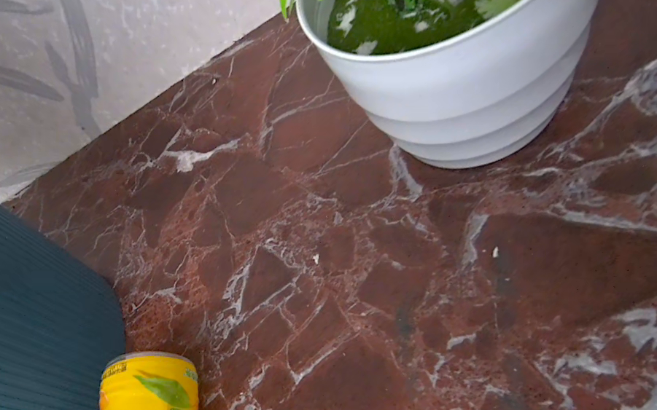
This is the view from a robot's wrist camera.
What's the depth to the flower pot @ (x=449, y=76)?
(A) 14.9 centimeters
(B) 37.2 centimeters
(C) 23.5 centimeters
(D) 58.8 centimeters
(C)

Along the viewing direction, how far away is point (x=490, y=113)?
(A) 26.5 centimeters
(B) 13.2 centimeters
(A)

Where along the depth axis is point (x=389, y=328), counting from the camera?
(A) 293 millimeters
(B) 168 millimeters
(A)

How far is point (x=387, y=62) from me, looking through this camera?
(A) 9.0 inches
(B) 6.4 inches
(A)

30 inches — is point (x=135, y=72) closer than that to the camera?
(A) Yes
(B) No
(A)

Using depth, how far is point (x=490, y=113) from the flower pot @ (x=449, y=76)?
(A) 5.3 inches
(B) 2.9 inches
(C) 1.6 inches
(C)

